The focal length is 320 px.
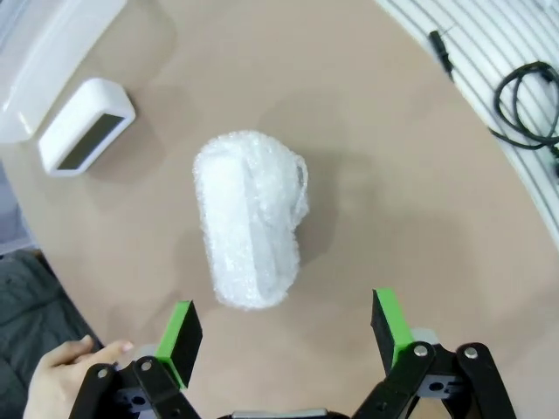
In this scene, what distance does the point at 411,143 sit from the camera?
11.71 inches

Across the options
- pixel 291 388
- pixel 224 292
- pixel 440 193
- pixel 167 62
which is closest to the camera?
pixel 224 292

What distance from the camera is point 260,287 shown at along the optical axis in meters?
0.263

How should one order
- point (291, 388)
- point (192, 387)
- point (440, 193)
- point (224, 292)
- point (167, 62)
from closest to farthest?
point (224, 292), point (440, 193), point (167, 62), point (291, 388), point (192, 387)

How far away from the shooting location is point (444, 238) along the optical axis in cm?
30.3

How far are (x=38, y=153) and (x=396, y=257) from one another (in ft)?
1.776

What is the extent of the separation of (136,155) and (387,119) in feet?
0.965

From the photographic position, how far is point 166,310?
1.260 feet

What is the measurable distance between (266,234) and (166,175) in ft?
0.551

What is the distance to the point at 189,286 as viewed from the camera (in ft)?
1.217

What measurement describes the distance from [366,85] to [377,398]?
29.5cm

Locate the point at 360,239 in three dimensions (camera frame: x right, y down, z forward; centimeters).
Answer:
(8.1, 2.6, 32.2)

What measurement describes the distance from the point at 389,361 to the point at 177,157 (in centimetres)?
31.7

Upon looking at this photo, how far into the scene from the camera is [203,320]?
1.229 feet

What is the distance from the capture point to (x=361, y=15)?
0.287m

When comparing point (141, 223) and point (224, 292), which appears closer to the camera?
point (224, 292)

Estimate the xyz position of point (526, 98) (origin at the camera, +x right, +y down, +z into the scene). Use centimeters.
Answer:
(37.9, -18.1, 36.6)

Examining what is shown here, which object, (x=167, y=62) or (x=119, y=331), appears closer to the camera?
(x=167, y=62)

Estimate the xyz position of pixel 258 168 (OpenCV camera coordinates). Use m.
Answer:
(-0.018, -0.036, 0.249)

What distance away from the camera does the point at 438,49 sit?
376 millimetres

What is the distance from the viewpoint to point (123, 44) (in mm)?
346
